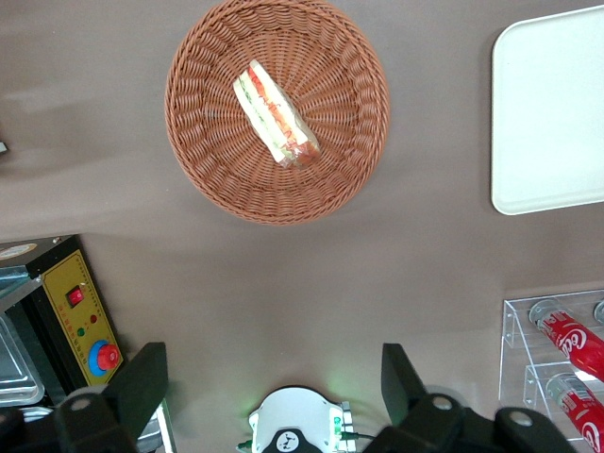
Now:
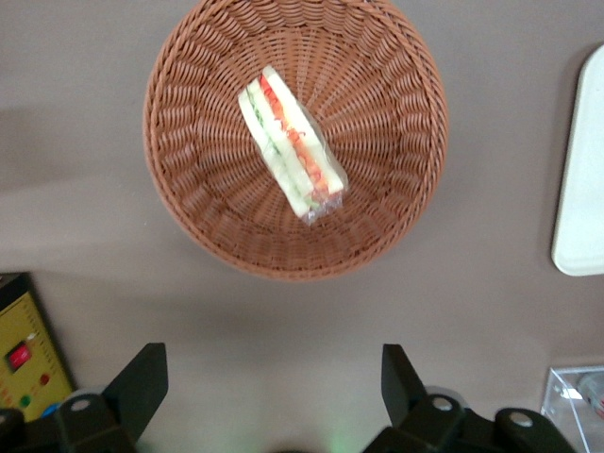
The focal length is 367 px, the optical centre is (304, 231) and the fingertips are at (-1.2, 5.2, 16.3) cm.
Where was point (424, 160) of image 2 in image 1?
[374, 123]
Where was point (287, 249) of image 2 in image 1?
[277, 201]
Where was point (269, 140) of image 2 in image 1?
[255, 112]
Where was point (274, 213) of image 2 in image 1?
[266, 174]
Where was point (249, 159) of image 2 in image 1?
[244, 133]
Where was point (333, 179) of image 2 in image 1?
[301, 135]
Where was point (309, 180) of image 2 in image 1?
[284, 136]
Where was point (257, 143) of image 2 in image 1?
[247, 116]
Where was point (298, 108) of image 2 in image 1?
[276, 88]
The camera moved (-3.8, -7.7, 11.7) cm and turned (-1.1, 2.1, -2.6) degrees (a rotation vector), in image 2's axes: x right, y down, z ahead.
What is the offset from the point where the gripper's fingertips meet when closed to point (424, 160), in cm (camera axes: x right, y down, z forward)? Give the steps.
In image 1: (374, 123)
Lens distortion: small
Corrected for the turn = (374, 123) rotated by (1.1, -2.1, 2.6) degrees = (365, 119)
Shift in x = 365 − 424 = -59 px
Pixels from centre = 365 − 304 = 61 px
Depth = (focal length × move right − pixels from centre × move ahead) ÷ shift = (367 × (-3.8) − 61 × 11.7) ÷ (-59) = (-1394.6 − 713.7) ÷ (-59) = -2108.3 ÷ (-59) = 35.7 cm
Right of the camera = (x − centre x) × depth ÷ focal length = (424 − 304) × 35.7 ÷ 367 = 11.7 cm
Down from the camera = (y − centre y) × depth ÷ focal length = (160 − 231) × 35.7 ÷ 367 = -6.9 cm
Offset = (right, down, depth) − fingertips = (11.7, -6.9, 35.7) − (-1.2, 5.2, 16.3) = (12.9, -12.1, 19.4) cm
Is that point where the fingertips would close? no
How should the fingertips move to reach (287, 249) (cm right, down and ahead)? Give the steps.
In image 1: (277, 201)
Lens distortion: small
Corrected for the turn = (277, 201) rotated by (1.1, -2.1, 2.6) degrees = (265, 192)
Shift in y = 192 − 249 = -57 px
Pixels from centre = 192 − 231 = -39 px
Depth = (focal length × move down − pixels from centre × move ahead) ÷ shift = (367 × (-7.7) − (-39) × 11.7) ÷ (-57) = (-2825.9 − (-456.3)) ÷ (-57) = -2369.6 ÷ (-57) = 41.6 cm
Right of the camera = (x − centre x) × depth ÷ focal length = (287 − 304) × 41.6 ÷ 367 = -1.9 cm
Down from the camera = (y − centre y) × depth ÷ focal length = (249 − 231) × 41.6 ÷ 367 = 2.0 cm
Offset = (right, down, depth) − fingertips = (-1.9, 2.0, 41.6) − (-1.2, 5.2, 16.3) = (-0.7, -3.2, 25.3) cm
Is that point where the fingertips would close? no
